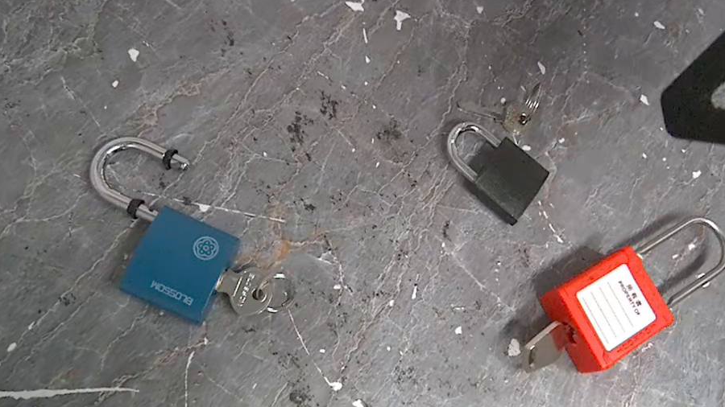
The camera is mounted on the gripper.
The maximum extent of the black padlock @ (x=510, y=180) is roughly 5.3 cm.
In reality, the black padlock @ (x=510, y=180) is 3.2 cm wide.
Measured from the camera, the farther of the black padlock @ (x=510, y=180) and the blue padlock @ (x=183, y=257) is the black padlock.
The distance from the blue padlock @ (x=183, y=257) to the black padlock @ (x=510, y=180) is 15.3 cm.
